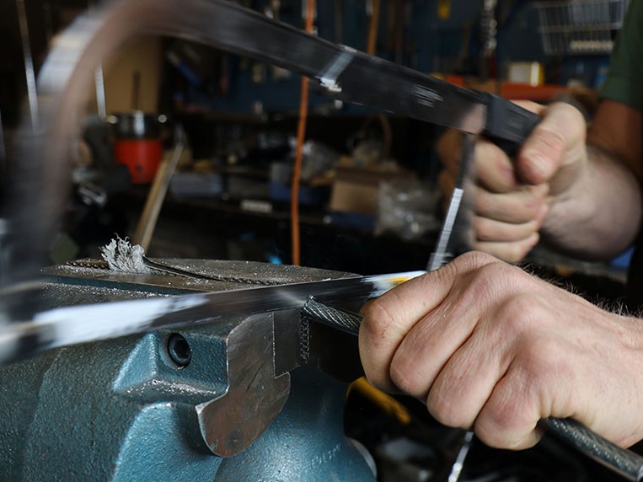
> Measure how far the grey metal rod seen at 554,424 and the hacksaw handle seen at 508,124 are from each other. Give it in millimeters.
Just about 220 mm.
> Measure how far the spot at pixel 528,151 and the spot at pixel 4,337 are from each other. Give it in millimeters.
Just about 339 mm.
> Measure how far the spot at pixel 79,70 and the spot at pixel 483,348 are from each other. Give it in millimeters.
Just about 191 mm.
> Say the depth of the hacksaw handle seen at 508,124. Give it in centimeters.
Maybe 55.8 cm.
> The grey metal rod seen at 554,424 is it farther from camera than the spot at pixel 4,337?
Yes.
